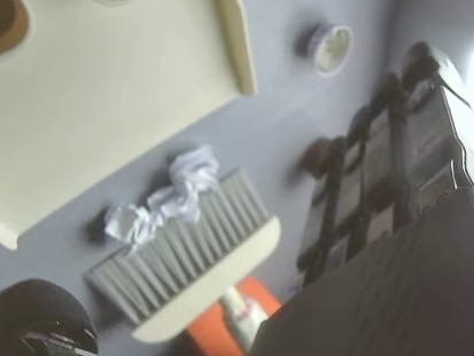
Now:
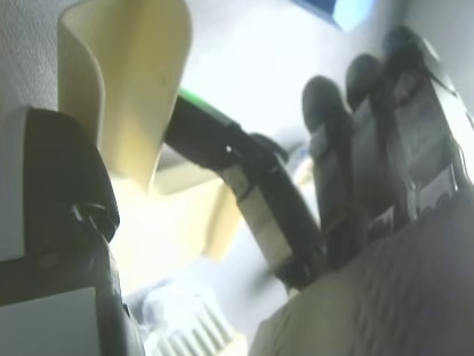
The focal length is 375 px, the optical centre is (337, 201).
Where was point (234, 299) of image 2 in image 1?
[269, 186]
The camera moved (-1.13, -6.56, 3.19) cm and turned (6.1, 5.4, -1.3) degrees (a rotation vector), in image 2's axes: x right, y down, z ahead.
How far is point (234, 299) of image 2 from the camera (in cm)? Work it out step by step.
Match in image 1: (269, 186)
Lens distortion: small
Corrected for the turn = (269, 186) rotated by (-6.1, -5.4, 1.3) degrees = (232, 224)
Parallax in y = 224 - 299 = -75 px
Pixels from centre = 224 - 201 = 23 px
Depth = (focal length · move down - pixels from centre · move ahead) / parallax = (375 · (-6.56) - 23 · 3.19) / (-75) = (-2460 - 73.37) / (-75) = -2533.37 / (-75) = 33.8 cm
